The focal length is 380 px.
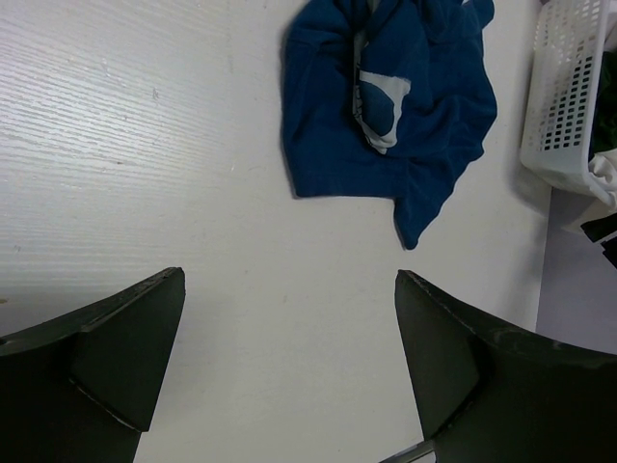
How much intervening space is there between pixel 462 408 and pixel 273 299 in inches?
9.74

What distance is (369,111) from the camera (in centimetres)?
33.4

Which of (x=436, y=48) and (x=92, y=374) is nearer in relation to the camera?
(x=92, y=374)

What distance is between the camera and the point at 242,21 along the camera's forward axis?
0.283 meters

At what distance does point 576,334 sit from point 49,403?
35.08 inches

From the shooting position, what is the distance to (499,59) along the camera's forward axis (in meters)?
0.555

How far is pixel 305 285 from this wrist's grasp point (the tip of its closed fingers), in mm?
201

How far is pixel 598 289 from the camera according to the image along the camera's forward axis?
2.322 ft

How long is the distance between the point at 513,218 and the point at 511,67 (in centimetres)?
24.1

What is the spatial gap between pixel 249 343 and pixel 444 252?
0.307 meters

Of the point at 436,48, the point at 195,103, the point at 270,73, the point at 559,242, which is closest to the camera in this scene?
the point at 195,103

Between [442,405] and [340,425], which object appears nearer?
[442,405]

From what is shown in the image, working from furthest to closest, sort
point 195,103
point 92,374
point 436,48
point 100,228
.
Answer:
point 436,48 > point 195,103 > point 100,228 > point 92,374

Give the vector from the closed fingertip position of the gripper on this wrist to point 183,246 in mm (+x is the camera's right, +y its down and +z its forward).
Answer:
(-79, -9, 121)

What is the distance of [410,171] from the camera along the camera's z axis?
0.417 m

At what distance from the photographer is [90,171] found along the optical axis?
0.228 m

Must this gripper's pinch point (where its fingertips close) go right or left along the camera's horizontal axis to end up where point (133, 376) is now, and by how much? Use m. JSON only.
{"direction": "left", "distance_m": 0.042}

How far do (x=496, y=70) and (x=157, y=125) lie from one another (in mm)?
512

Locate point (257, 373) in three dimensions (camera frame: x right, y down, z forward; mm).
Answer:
(-37, 118, 322)

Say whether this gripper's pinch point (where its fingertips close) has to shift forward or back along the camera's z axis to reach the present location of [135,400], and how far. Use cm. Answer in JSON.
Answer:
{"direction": "back", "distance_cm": 4.1}

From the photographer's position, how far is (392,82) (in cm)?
32.5

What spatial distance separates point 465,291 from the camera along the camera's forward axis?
547mm

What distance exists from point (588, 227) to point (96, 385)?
76.1cm

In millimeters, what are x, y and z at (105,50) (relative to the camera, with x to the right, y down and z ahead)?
(-119, -112, 228)

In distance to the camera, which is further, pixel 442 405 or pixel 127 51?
pixel 127 51

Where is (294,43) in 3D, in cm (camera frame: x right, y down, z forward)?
(-0.5, -15.2, 29.9)

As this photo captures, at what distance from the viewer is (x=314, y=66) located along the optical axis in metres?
0.309
